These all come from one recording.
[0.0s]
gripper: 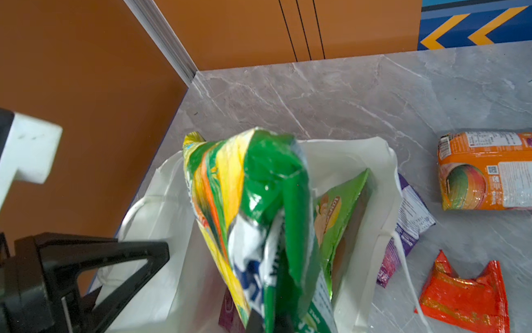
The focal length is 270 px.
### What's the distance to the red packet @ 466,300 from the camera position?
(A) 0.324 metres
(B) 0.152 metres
A

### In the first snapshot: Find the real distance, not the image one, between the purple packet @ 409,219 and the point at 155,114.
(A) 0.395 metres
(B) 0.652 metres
B

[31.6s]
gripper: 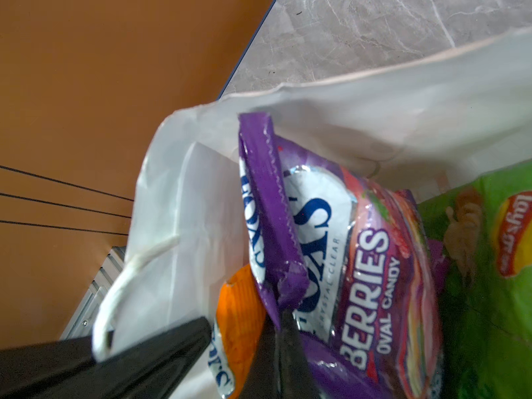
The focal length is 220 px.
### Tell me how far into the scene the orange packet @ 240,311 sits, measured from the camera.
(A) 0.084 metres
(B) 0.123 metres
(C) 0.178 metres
A

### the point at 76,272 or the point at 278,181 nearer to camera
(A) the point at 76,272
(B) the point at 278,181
B

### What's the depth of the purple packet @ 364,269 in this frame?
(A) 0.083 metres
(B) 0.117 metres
A

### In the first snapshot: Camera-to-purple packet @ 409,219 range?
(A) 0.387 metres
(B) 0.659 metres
A

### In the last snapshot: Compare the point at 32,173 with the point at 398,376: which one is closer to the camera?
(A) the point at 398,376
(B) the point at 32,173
A

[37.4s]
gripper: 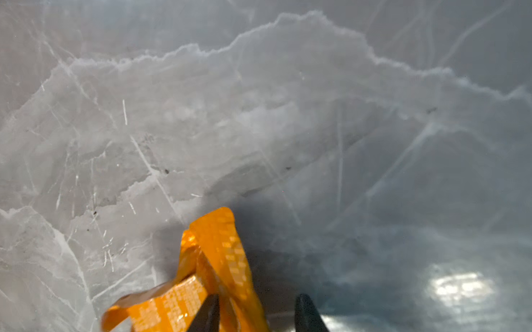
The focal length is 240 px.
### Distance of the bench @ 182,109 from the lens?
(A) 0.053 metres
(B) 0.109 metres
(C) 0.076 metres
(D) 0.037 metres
B

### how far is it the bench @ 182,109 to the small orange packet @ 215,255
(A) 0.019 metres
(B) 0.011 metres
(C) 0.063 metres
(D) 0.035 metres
C

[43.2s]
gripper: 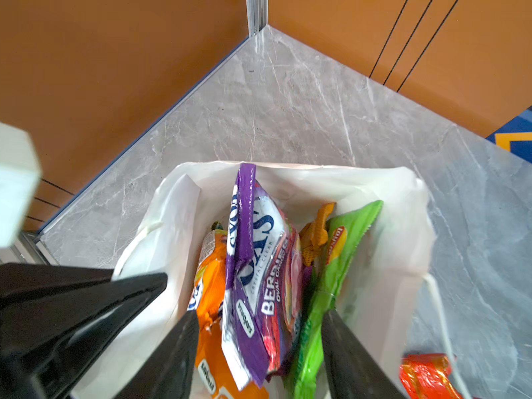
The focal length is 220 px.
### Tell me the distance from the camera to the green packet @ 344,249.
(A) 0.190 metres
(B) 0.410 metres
A

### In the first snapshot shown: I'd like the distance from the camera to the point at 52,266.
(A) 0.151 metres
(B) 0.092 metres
A

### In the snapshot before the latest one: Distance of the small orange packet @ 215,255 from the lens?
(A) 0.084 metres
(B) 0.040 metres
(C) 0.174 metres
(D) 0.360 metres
A

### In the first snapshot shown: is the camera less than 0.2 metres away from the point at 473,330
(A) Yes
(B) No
B

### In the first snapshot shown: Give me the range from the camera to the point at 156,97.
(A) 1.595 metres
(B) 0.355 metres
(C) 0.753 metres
C

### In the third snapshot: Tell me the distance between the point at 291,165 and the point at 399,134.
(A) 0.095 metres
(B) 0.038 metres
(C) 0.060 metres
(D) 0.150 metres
B

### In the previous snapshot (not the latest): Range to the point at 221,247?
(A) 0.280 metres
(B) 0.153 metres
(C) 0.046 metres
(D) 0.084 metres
D

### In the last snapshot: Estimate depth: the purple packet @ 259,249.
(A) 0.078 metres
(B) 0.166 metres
B

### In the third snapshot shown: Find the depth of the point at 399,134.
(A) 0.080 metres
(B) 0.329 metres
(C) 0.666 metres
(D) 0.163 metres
A

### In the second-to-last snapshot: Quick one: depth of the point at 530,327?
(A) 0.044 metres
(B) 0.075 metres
B

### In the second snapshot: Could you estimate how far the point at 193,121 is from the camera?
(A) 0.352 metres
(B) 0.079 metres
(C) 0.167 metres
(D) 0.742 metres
B

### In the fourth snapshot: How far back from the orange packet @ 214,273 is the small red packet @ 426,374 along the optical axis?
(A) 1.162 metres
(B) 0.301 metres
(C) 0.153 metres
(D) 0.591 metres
C

